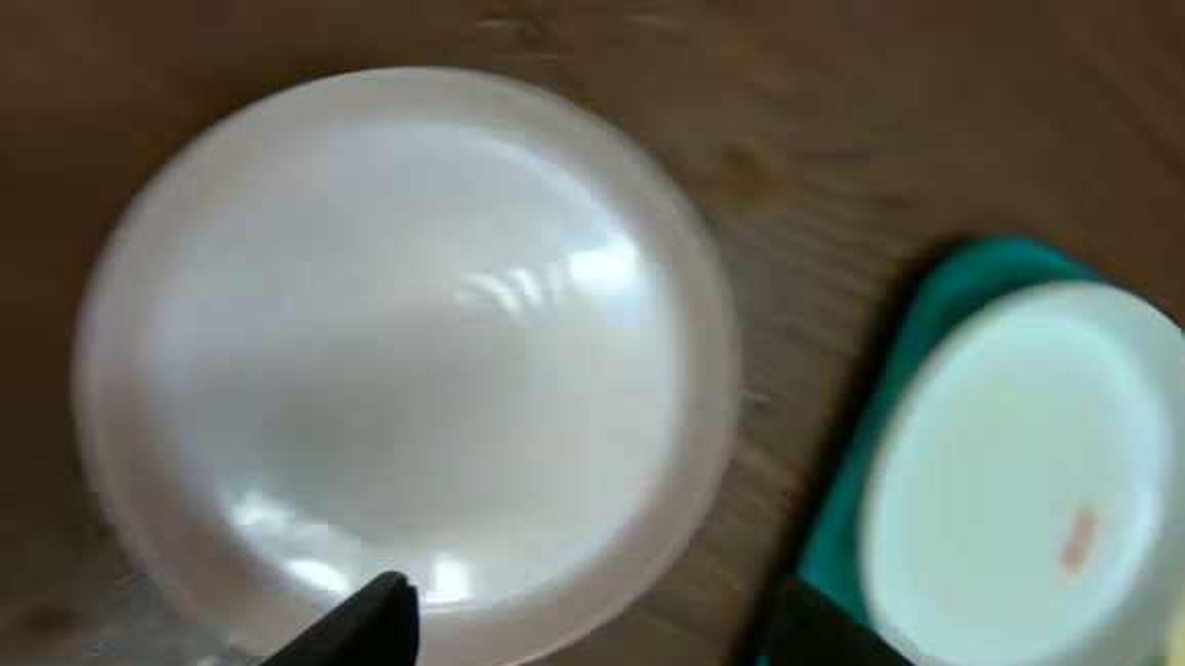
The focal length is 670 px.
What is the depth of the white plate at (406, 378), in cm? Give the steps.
Physical size ~ 21.6 cm
Edge pixels: (82, 313), (733, 426)
Size in the image = sqrt((733 - 82)**2 + (426 - 313)**2) = 661 px
Depth = focal length * physical size / size in the image = 670 * 21.6 / 661 = 21.9 cm
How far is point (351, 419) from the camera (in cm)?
21.7
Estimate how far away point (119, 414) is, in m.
0.199
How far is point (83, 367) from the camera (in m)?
0.194
